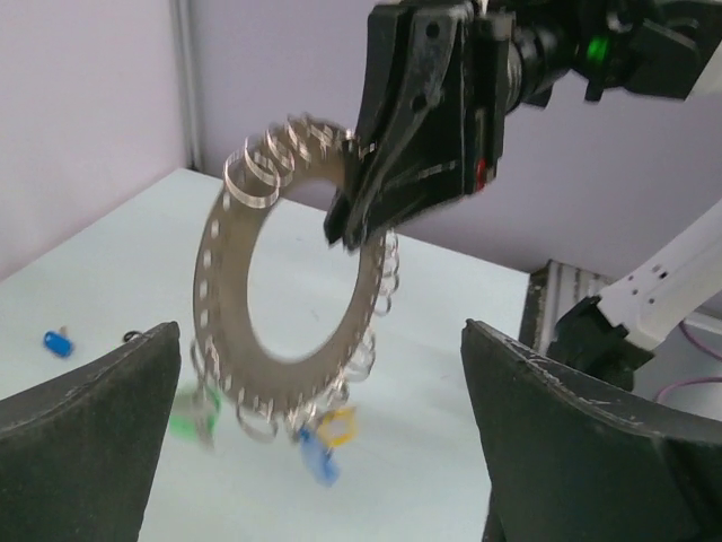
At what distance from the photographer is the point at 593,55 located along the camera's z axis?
0.299 meters

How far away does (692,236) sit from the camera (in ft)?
1.592

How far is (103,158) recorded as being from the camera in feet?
2.537

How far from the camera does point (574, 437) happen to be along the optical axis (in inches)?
3.34

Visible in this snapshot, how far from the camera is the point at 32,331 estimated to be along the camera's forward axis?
594 mm

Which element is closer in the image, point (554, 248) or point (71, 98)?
point (71, 98)

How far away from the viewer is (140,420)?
0.112 m

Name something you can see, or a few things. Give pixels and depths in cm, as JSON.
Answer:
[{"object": "blue tag", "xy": [56, 343], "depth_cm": 56.9}]

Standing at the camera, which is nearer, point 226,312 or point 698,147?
point 226,312

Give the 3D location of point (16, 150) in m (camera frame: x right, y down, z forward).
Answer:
(-0.470, -0.164, 0.623)

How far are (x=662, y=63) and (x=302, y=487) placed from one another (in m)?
0.461

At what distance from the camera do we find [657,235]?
2.563 ft

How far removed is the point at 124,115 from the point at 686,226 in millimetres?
909

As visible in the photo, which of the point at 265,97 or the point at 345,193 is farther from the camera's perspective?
the point at 265,97

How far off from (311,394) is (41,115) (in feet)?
2.123

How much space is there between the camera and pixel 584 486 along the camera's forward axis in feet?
0.269

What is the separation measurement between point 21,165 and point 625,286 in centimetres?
77.4

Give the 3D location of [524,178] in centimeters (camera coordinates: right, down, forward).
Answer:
(26.1, -14.9, 80.4)
